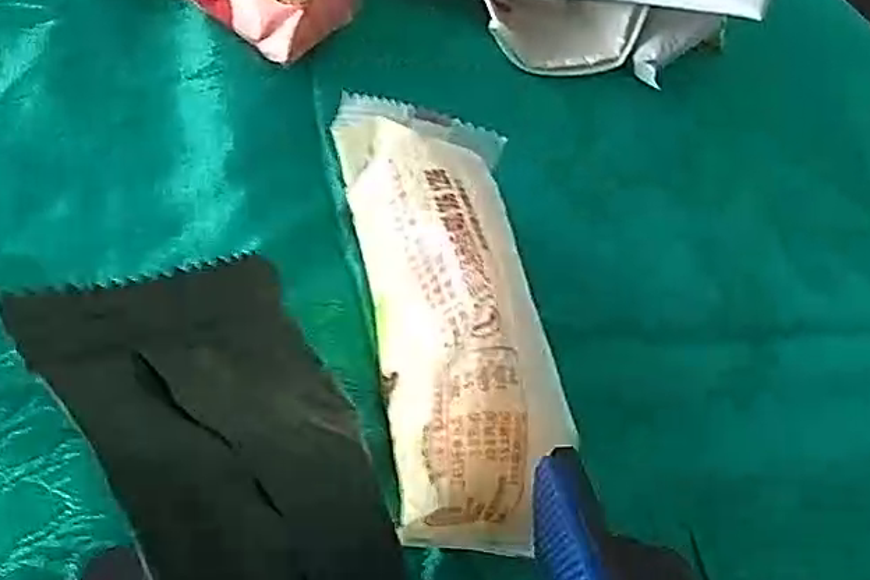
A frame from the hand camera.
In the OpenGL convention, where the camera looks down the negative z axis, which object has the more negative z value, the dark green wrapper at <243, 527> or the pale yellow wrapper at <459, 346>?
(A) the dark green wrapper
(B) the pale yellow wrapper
(B) the pale yellow wrapper
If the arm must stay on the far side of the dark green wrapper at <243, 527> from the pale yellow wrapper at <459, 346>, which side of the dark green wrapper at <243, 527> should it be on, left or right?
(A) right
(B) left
(B) left
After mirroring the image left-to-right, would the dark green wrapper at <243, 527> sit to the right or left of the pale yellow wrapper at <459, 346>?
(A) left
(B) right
(B) right
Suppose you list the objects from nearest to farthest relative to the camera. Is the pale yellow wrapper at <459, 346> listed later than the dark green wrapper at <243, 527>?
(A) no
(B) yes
(B) yes
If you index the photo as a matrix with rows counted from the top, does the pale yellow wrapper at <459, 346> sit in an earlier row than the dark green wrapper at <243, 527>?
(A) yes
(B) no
(A) yes
